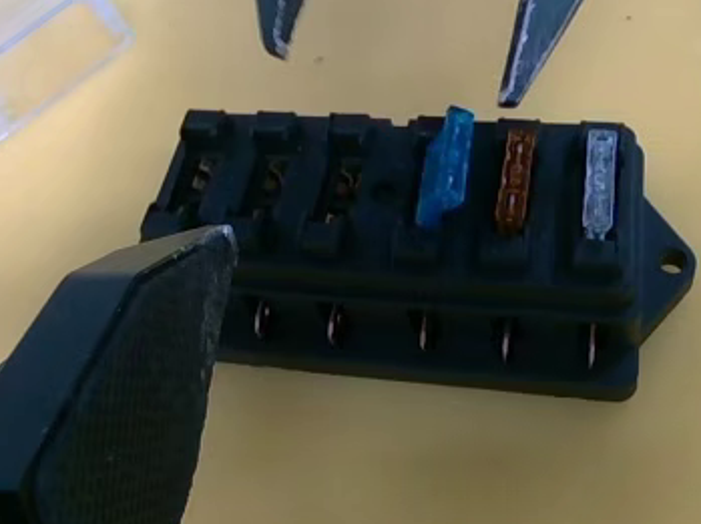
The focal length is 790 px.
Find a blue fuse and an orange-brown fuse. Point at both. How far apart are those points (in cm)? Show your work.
Blue fuse: pixel (446, 165), depth ≈ 13.2 cm
Orange-brown fuse: pixel (519, 173), depth ≈ 13.0 cm
Offset across the image ≈ 1.2 cm
Depth offset = 13.2 − 13.0 = 0.2 cm
Straight-line distance = √(offset across the image² + depth offset²) = √(1.2² + 0.2²) = 1.2 cm
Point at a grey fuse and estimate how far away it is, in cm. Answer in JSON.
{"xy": [599, 181], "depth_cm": 12.7}
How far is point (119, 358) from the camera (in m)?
0.07
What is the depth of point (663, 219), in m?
0.15
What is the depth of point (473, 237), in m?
0.13
